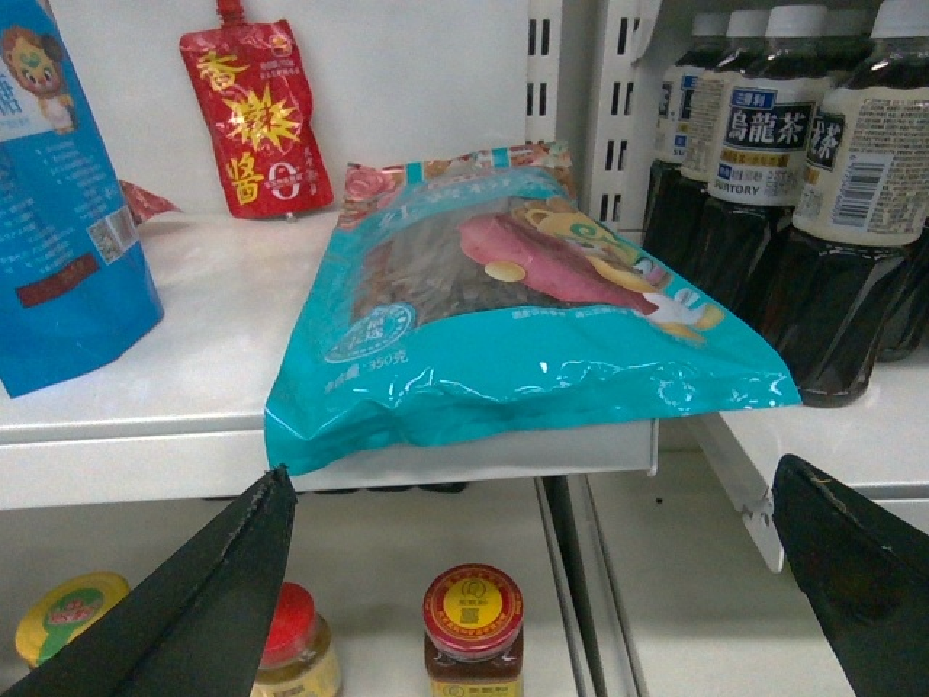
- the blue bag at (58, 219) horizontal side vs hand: Left
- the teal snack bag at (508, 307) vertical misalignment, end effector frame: 4 cm down
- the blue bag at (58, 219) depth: 27 cm
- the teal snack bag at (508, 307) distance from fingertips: 16 cm
